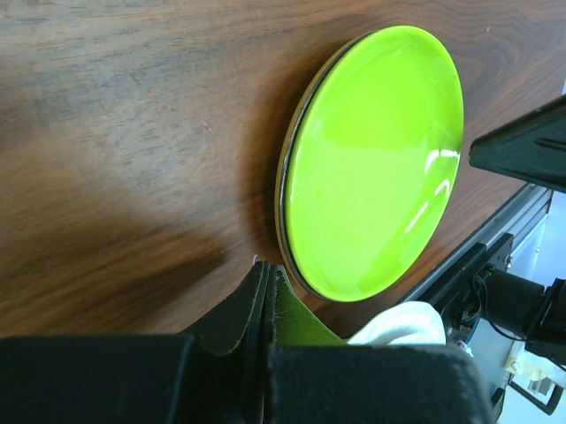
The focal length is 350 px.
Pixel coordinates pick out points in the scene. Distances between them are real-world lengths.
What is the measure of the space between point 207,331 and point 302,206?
0.098 m

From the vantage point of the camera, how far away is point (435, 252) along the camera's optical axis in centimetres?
32.8

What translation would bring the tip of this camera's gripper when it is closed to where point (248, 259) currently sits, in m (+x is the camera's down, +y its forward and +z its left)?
(-0.002, 0.023, 0.012)

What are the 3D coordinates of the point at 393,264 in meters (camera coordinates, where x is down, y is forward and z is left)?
(0.033, 0.229, -0.070)

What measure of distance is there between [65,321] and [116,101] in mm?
79

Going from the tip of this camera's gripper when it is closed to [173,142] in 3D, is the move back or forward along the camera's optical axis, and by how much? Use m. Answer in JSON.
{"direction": "back", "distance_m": 0.019}

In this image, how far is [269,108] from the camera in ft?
0.504

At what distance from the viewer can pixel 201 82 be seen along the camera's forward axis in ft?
0.426

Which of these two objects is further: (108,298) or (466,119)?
(466,119)

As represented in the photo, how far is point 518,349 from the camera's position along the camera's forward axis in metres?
0.691

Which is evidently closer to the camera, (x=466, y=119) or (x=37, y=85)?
(x=37, y=85)

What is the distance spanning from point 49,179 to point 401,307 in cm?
19.7

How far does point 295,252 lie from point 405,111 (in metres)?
0.109

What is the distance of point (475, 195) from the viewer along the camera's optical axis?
35.8 centimetres

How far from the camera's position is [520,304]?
36.7 cm

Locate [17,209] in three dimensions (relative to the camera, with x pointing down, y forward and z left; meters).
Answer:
(-0.002, 0.103, 0.082)

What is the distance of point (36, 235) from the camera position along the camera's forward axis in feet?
0.355

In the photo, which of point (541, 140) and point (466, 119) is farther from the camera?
point (466, 119)

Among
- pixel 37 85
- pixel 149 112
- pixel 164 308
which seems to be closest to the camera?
pixel 37 85

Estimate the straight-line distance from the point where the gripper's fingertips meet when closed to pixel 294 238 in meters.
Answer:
0.021

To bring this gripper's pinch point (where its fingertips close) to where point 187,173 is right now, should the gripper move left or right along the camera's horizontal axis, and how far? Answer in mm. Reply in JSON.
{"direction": "left", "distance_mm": 32}

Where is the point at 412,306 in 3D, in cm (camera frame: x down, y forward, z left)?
(6.1, 22.8, -8.2)

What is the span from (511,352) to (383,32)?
78.0cm

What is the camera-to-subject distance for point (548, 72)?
40.6 cm

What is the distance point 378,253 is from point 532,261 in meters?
0.561

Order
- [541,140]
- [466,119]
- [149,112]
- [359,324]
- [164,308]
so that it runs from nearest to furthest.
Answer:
[149,112]
[164,308]
[541,140]
[359,324]
[466,119]

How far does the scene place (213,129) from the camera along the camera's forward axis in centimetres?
13.8
